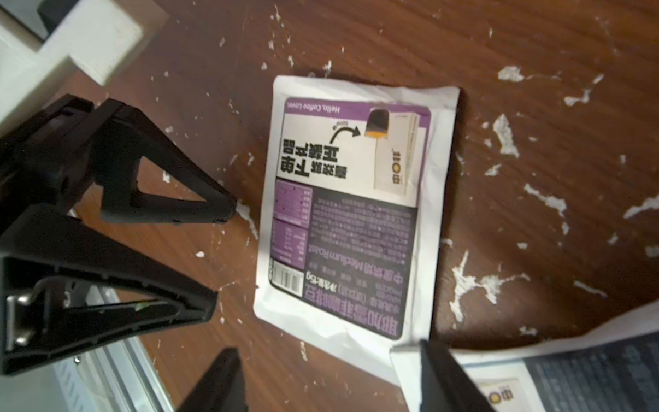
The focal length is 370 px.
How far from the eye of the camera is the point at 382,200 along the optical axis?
0.582 feet

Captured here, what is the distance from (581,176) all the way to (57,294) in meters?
0.21

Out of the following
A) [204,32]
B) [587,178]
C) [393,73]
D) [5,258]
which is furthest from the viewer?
[204,32]

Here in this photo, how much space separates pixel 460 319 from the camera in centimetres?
16.6

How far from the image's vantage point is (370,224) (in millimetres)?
180

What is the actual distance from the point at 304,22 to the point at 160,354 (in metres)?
0.23

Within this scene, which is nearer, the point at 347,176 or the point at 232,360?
the point at 232,360

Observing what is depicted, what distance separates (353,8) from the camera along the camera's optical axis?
19.3 cm

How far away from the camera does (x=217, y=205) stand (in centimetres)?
21.2

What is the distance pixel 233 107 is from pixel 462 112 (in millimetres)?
146

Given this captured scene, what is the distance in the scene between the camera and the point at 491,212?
0.523ft

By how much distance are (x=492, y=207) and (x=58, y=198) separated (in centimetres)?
18.4

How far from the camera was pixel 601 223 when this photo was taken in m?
0.14

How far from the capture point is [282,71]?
21.7cm

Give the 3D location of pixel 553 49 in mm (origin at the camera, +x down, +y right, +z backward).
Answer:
(-59, 89, -147)

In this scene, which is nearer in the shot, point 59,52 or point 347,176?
point 59,52

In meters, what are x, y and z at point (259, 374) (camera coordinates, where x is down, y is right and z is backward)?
(0.088, -0.040, -0.219)
